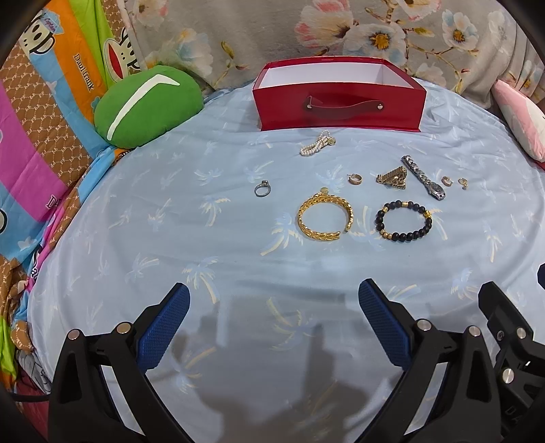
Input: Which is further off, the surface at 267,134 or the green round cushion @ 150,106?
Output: the green round cushion @ 150,106
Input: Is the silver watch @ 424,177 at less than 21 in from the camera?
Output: yes
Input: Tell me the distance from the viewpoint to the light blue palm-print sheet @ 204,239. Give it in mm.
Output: approximately 225 mm
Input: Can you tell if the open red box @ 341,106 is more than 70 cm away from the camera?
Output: no
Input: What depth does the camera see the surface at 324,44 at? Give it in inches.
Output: approximately 18 in
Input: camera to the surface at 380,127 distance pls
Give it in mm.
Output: approximately 331 mm
